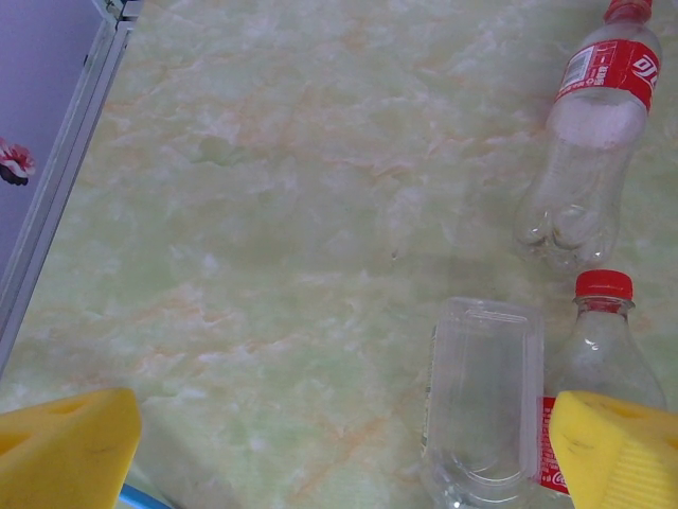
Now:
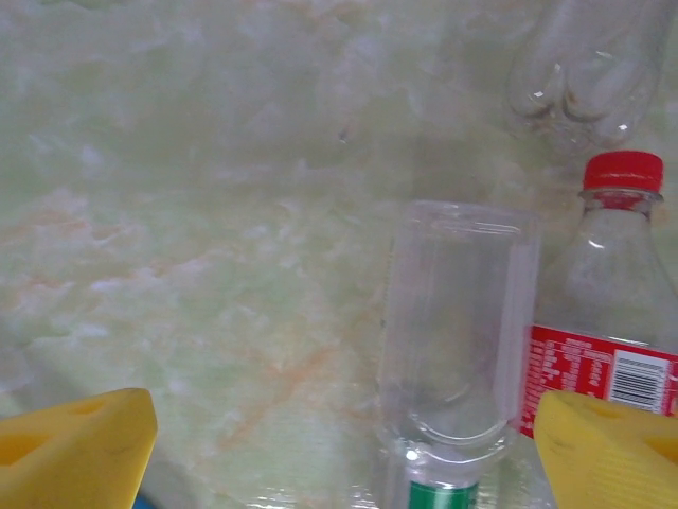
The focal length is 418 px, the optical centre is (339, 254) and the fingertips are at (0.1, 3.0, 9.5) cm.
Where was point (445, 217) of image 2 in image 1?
[473, 309]
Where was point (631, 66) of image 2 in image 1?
[596, 214]
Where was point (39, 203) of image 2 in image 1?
[169, 293]
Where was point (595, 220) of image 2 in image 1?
[587, 319]
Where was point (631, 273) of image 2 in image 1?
[618, 359]
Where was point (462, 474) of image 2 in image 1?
out of view
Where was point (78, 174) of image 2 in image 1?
[199, 274]
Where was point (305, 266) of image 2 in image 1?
[364, 350]
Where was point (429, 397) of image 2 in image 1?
[466, 465]
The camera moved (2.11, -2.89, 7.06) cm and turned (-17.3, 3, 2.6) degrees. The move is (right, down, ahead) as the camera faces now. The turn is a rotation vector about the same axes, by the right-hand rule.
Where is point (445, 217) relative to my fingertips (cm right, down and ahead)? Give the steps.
In image 1: (473, 309)
Lens distortion: small
With the camera's turn undone = (473, 309) rotated by (17.3, -3, -2.6) degrees = (450, 176)
Parallax in y = 176 - 217 = -41 px
Pixels from centre = 176 - 254 = -78 px
Depth = (focal length × move down - pixels from centre × move ahead) / parallax = (418 × (-2.89) - (-78) × 7.06) / (-41) = (-1208.02 - (-550.68)) / (-41) = -657.34 / (-41) = 16.0 cm
Right of the camera = (x - centre x) × depth / focal length = (445 - 339) × 16.0 / 418 = 4.1 cm
Down from the camera = (y - centre y) × depth / focal length = (217 - 254) × 16.0 / 418 = -1.4 cm
Offset = (right, down, depth) - fingertips = (4.1, -1.4, 16.0) - (0.1, 3.0, 9.5) = (4.0, -4.4, 6.5) cm
Between the fingers? no
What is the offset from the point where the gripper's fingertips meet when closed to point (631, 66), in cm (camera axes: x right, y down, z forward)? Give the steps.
In image 1: (596, 214)
Lens distortion: small
With the camera's turn undone = (596, 214) rotated by (17.3, -3, -2.6) degrees = (581, 70)
Parallax in x = 581 - 631 = -50 px
Pixels from centre = 581 - 339 = 242 px
Depth = (focal length × move right - pixels from centre × move ahead) / parallax = (418 × 2.11 - 242 × 7.06) / (-50) = (881.98 - 1708.52) / (-50) = -826.54 / (-50) = 16.5 cm
Right of the camera ≈ 11.7 cm
Down from the camera ≈ -7.6 cm
Offset = (right, down, depth) - fingertips = (11.7, -7.6, 16.5) - (0.1, 3.0, 9.5) = (11.6, -10.6, 7.0) cm
Between the fingers? no
